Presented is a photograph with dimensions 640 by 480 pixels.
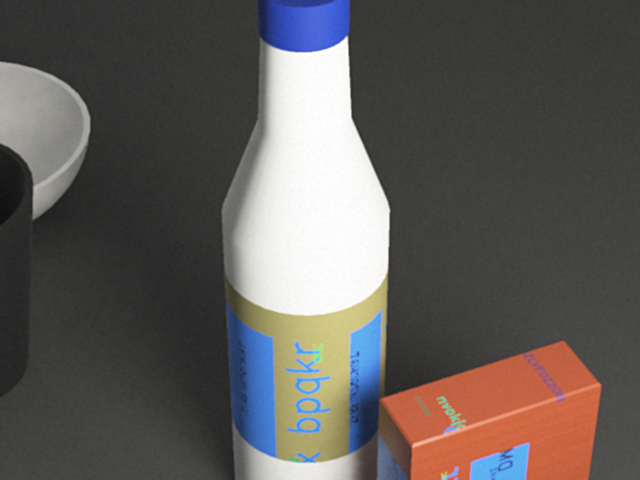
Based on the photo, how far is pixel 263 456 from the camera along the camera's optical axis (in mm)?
641

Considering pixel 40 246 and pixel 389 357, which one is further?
pixel 40 246

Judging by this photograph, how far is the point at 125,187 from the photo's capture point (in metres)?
0.839

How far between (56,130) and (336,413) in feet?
0.934

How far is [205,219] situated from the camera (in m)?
0.818

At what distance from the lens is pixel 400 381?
2.390ft

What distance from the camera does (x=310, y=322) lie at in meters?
0.591

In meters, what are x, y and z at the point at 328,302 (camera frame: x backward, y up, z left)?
(-0.587, -0.022, -0.003)

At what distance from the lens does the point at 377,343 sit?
0.618 meters

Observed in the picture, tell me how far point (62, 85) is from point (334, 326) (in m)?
0.295

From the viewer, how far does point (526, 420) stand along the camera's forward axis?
0.588 meters

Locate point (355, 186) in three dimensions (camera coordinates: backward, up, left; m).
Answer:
(-0.573, 0.018, -0.012)

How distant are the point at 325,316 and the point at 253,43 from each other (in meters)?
0.382

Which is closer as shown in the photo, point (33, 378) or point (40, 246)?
point (33, 378)

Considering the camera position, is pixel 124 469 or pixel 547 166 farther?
pixel 547 166

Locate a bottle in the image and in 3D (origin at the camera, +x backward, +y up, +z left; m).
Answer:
[305, 262], at (-0.574, -0.008, 0.005)

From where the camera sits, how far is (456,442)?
0.579 metres

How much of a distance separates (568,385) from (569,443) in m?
0.026
